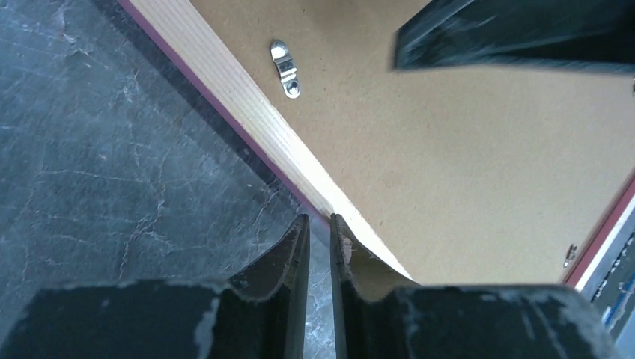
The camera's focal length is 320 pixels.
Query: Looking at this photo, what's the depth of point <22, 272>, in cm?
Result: 11.5 cm
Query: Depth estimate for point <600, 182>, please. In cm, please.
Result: 30.2 cm
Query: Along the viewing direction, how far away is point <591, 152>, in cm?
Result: 28.3 cm
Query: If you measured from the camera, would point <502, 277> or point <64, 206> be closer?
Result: Point <64, 206>
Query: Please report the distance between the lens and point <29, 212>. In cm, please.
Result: 11.3 cm
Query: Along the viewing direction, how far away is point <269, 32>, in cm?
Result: 13.4 cm
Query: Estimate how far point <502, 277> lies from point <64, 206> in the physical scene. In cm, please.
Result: 27.8 cm
